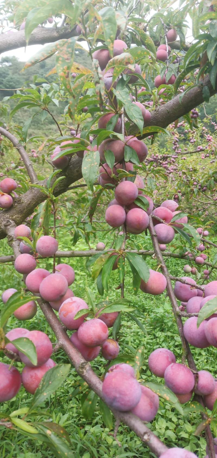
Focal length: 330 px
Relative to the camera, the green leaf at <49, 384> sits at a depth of 37.8 centimeters.
